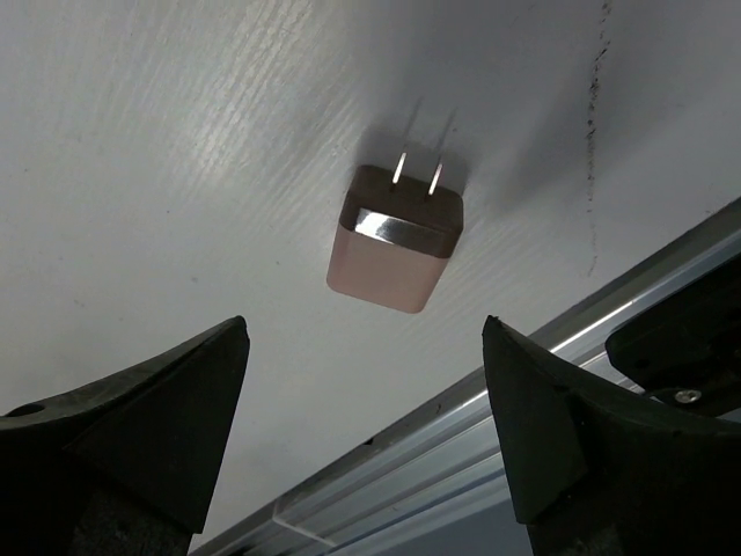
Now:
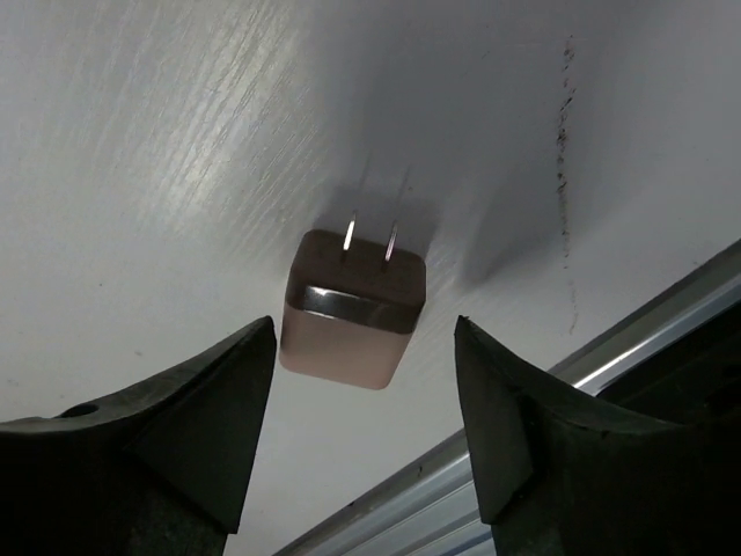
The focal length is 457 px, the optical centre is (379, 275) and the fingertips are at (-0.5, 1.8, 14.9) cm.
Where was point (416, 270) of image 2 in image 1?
[455, 204]
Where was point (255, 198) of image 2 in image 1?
[315, 133]
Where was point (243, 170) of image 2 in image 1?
[307, 106]
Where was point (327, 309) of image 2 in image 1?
[377, 231]
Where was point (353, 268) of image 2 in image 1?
[401, 197]
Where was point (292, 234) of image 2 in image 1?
[346, 167]
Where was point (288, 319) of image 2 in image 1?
[340, 240]
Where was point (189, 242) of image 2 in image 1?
[252, 173]
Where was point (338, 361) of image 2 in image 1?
[381, 283]
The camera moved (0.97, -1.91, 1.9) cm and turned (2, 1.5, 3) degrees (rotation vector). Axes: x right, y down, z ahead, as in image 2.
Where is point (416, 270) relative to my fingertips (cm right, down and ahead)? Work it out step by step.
Match in image 1: (455, 204)
Lens distortion: small
With the camera's turn undone = (455, 204) rotated by (-2, -1.5, -3) degrees = (439, 217)
Shift in y = 217 - 270 = -53 px
Pixels from centre = 217 - 275 = -58 px
Depth = (focal length · move down - pixels from centre · move ahead) / shift = (457 · (-1.91) - (-58) · 1.9) / (-53) = (-872.87 - (-110.2)) / (-53) = -762.67 / (-53) = 14.4 cm
Right of the camera = (x - centre x) · depth / focal length = (416 - 379) · 14.4 / 457 = 1.2 cm
Down from the camera = (y - centre y) · depth / focal length = (270 - 275) · 14.4 / 457 = -0.2 cm
From the fingertips = (right, down, depth) - fingertips = (1.2, -0.2, 14.4) - (-0.5, 1.8, 14.9) = (1.7, -2.0, -0.5) cm
Between the fingers? maybe
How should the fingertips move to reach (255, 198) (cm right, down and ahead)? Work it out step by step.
Match in image 1: (315, 133)
Lens distortion: small
With the camera's turn undone = (315, 133) rotated by (-2, -1.5, -3) degrees = (297, 154)
Shift in y = 154 - 198 = -44 px
Pixels from centre = 154 - 275 = -121 px
Depth = (focal length · move down - pixels from centre · move ahead) / shift = (457 · (-1.91) - (-121) · 1.9) / (-44) = (-872.87 - (-229.9)) / (-44) = -642.97 / (-44) = 14.6 cm
Right of the camera = (x - centre x) · depth / focal length = (255 - 379) · 14.6 / 457 = -4.0 cm
Down from the camera = (y - centre y) · depth / focal length = (198 - 275) · 14.6 / 457 = -2.5 cm
From the fingertips = (right, down, depth) - fingertips = (-4.0, -2.5, 14.6) - (-0.5, 1.8, 14.9) = (-3.5, -4.3, -0.3) cm
Between the fingers? no
